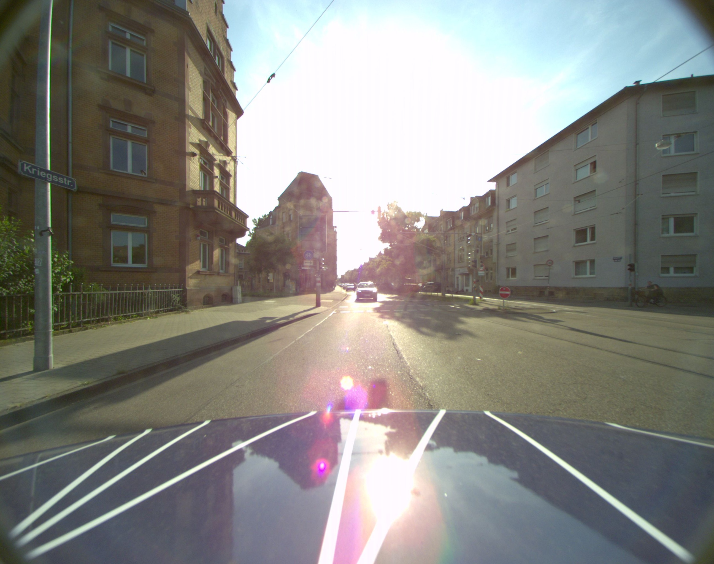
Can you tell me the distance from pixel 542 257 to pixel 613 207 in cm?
747

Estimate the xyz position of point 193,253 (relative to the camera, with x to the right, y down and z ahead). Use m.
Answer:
(-7.69, -1.47, 11.70)

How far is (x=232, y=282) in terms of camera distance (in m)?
16.0

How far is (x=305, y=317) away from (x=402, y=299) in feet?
45.8

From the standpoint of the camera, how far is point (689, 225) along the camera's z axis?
18504mm

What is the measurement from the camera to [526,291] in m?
28.4

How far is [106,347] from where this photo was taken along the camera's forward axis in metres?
5.71

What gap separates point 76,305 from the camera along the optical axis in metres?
6.50

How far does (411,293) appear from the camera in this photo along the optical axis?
1234 inches

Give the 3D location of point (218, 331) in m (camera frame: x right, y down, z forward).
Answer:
(-4.33, 1.44, 7.73)

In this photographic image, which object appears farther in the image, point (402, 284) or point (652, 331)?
point (402, 284)

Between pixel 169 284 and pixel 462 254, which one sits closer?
pixel 169 284

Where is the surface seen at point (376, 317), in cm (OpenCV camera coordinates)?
(81, 149, 1130)

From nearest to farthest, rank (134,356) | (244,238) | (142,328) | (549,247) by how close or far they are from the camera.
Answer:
1. (134,356)
2. (142,328)
3. (244,238)
4. (549,247)

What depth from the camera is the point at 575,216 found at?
22541 mm

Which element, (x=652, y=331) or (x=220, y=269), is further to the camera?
(x=220, y=269)

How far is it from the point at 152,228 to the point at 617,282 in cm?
2971

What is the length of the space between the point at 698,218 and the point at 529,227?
11493 millimetres

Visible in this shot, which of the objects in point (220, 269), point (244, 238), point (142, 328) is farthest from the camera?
point (244, 238)

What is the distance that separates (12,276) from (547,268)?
30742mm

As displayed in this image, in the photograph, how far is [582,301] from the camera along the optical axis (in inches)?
814

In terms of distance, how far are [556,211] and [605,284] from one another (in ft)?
27.5

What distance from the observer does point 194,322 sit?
911cm
